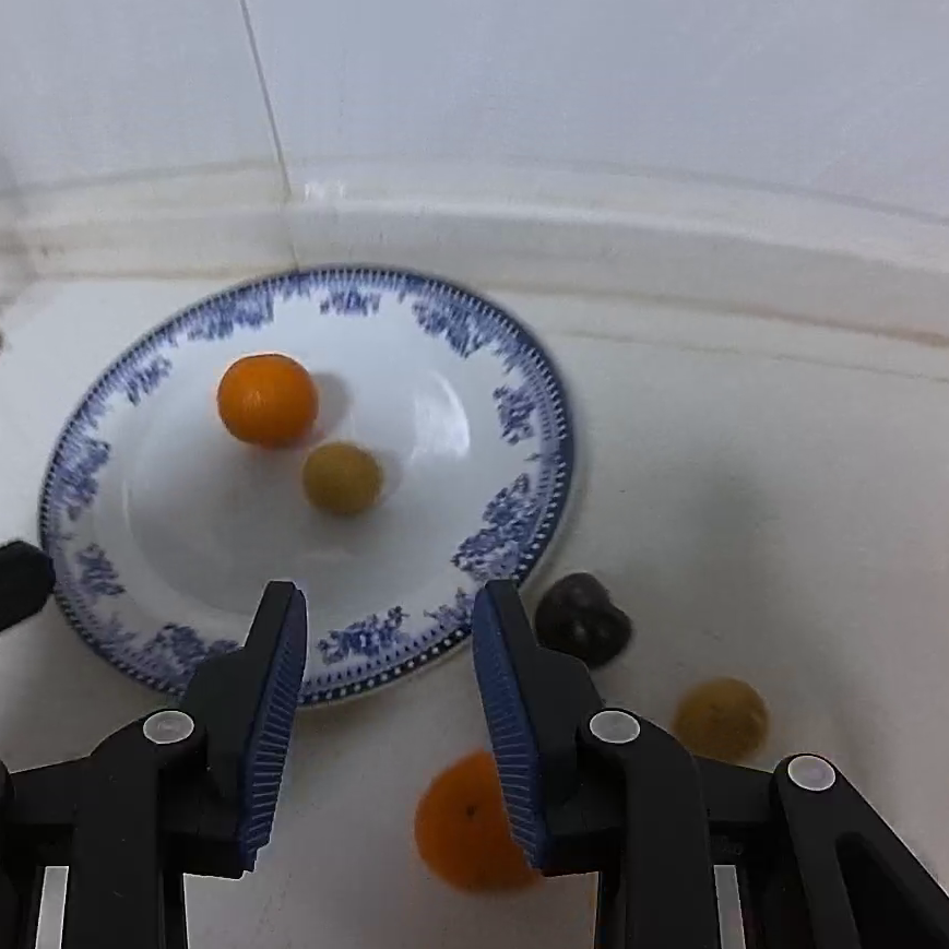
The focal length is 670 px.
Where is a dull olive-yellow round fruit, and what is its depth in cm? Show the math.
Position in the image: (340, 478)
Edges: (301, 479), (383, 479)
Apparent size = 383 - 301 = 82 px
Physical size: about 3.0 cm
Depth = focal length * physical size / apparent size = 670 * 3.0 / 82 = 24.5 cm
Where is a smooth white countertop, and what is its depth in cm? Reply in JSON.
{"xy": [816, 455], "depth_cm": 23.6}
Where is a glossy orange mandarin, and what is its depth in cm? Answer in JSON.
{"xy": [267, 399], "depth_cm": 25.4}
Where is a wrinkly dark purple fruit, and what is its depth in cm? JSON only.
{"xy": [583, 616], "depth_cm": 18.6}
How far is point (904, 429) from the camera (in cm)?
23.5
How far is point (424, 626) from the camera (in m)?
0.204
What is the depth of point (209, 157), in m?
0.335
